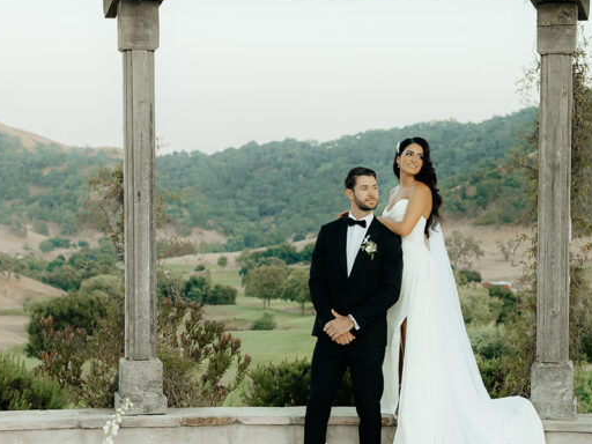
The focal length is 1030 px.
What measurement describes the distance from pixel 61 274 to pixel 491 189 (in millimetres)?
8493

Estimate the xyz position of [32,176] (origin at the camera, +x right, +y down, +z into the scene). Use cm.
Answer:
(-628, -111, 2517)

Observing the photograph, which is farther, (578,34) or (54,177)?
(54,177)

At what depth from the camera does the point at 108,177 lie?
6028 mm

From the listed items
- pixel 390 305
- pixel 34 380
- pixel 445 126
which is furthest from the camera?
pixel 445 126

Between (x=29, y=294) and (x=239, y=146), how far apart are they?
4.75 meters

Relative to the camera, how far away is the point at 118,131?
5467mm

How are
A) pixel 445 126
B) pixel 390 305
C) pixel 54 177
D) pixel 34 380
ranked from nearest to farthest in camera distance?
pixel 390 305 < pixel 34 380 < pixel 445 126 < pixel 54 177

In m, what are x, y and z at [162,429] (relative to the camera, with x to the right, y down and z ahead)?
(-0.65, 1.01, 5.15)

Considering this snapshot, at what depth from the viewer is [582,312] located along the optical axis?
5.54 metres

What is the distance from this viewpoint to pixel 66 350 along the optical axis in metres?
6.90

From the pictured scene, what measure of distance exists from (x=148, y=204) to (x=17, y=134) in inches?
880

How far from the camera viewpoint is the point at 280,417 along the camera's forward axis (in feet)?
17.0

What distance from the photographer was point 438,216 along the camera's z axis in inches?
204

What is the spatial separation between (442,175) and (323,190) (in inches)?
144

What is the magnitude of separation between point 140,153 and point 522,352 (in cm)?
229

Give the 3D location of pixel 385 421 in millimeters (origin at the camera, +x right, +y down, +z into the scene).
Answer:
(454, 1005, 5210)

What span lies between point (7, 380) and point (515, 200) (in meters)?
11.5

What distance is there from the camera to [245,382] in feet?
21.7

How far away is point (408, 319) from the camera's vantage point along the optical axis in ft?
16.7

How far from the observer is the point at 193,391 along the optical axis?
5962mm

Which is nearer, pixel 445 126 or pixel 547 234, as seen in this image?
pixel 547 234

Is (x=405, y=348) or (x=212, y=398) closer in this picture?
(x=405, y=348)
